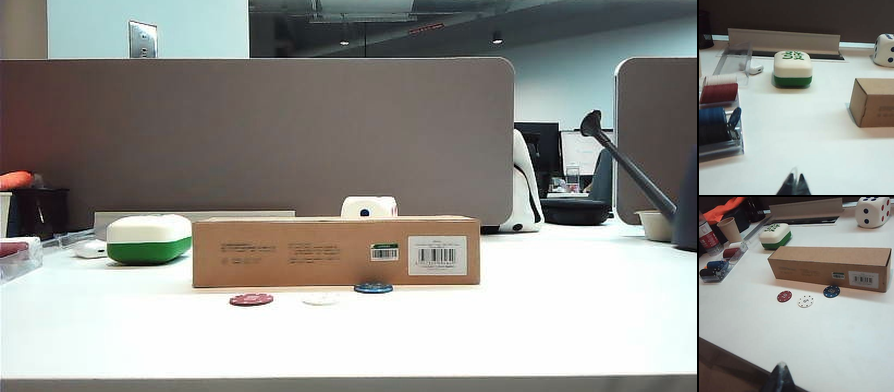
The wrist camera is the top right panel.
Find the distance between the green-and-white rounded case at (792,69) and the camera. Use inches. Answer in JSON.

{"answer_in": 16.6}

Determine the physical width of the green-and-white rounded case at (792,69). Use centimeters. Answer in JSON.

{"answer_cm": 8.2}

